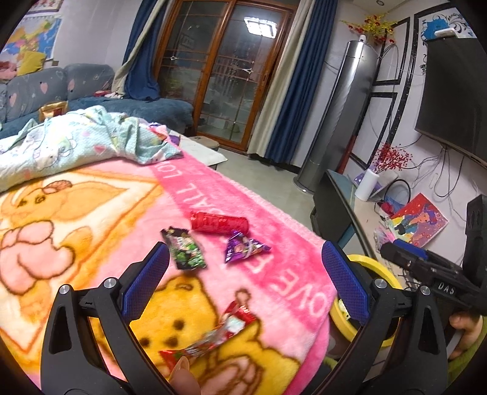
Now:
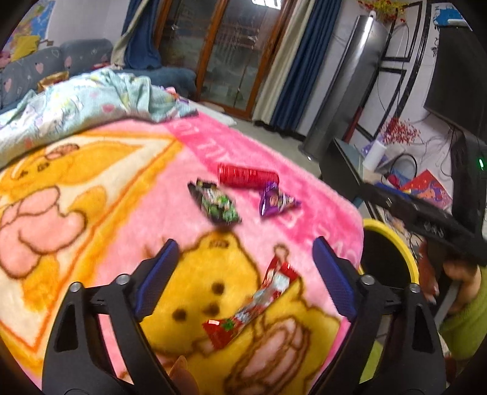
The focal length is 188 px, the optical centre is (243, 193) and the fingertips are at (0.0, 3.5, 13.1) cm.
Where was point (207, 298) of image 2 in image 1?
[168, 332]
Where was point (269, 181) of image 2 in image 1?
[237, 229]
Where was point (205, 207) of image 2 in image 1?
[173, 253]
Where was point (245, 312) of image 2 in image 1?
[194, 348]
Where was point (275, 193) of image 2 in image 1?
[241, 241]
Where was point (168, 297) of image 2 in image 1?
[137, 326]
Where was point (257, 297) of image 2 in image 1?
[209, 336]
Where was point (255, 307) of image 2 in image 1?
[205, 344]
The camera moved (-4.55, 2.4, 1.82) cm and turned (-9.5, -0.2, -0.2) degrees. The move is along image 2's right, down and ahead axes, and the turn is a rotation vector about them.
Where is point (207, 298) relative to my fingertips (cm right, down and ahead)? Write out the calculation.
Same point in image 1: (168, 332)
Lens distortion: too large to triangulate
Depth ≈ 14.9 cm
Right of the camera ≈ -3.3 cm
Down from the camera ≈ 9.5 cm
From the fingertips = (right, down, depth) - fingertips = (-3.3, 9.5, 14.9) - (0.0, 3.5, 13.1) = (-3.3, 6.0, 1.8) cm
If I closed now, would that point be between the fingertips? no
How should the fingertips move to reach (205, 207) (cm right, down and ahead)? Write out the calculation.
Same point in image 1: (173, 253)
Lens distortion: too large to triangulate
Depth ≈ 20.7 cm
Right of the camera = (x - centre x) × depth / focal length = (205 - 243) × 20.7 / 188 = -4.2 cm
Down from the camera = (y - centre y) × depth / focal length = (207 - 193) × 20.7 / 188 = 1.5 cm
From the fingertips = (right, down, depth) - fingertips = (-4.2, 1.5, 20.7) - (0.0, 3.5, 13.1) = (-4.2, -2.0, 7.6) cm
If I closed now, would that point be between the fingertips? no
